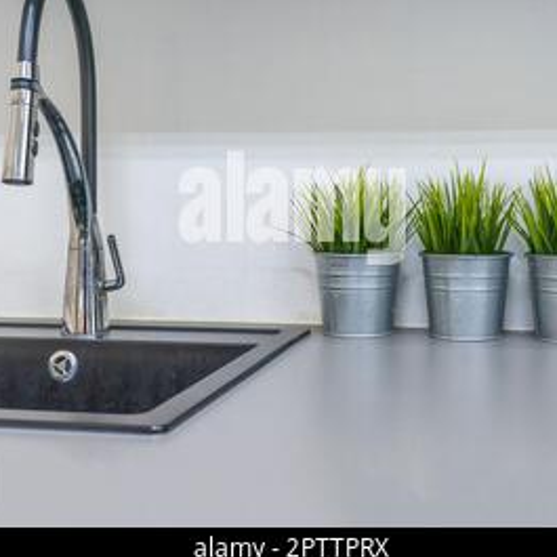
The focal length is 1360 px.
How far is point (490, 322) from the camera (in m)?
1.681
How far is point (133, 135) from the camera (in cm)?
184.9
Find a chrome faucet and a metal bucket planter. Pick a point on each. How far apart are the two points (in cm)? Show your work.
Chrome faucet: pixel (74, 160), depth ≈ 167.8 cm
Metal bucket planter: pixel (465, 295), depth ≈ 166.8 cm
Offset across the image ≈ 51.0 cm
Depth offset = 167.8 − 166.8 = 1.0 cm
Straight-line distance = √(offset across the image² + depth offset²) = √(51.0² + 1.0²) = 51.0 cm
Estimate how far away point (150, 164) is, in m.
1.844
